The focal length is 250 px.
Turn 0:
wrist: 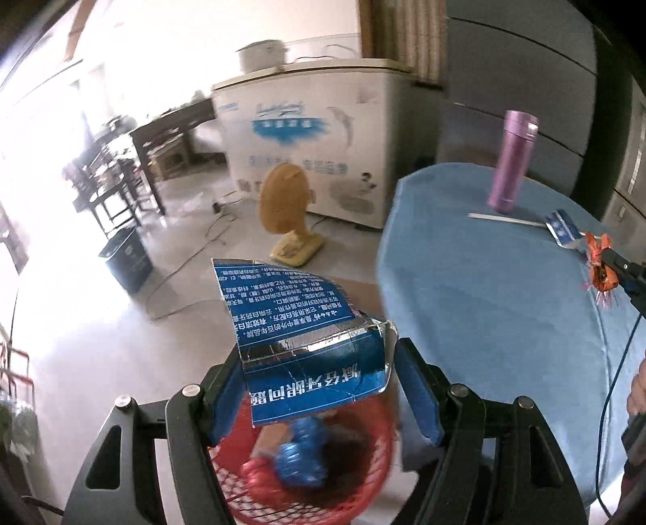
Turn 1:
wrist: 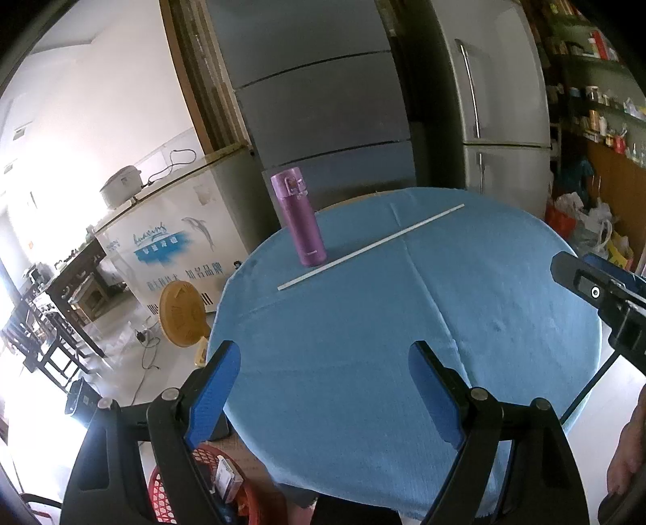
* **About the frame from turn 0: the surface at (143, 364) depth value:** 841 millimeters
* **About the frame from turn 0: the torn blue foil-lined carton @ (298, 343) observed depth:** 95 millimeters
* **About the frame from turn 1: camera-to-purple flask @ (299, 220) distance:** 491 millimeters
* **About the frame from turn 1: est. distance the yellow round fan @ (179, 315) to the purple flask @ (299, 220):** 871 millimeters
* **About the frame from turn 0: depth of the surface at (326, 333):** 101 millimeters
